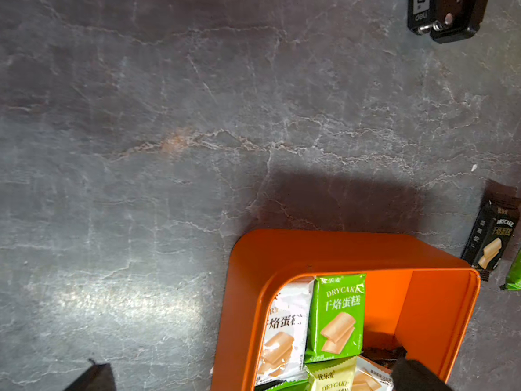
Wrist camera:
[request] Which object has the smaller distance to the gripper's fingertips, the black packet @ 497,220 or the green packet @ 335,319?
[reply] The green packet.
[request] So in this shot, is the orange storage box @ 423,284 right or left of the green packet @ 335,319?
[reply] Right.
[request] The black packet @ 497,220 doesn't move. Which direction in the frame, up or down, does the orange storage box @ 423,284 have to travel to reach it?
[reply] Up.
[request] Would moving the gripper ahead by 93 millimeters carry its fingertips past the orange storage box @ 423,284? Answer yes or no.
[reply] No.
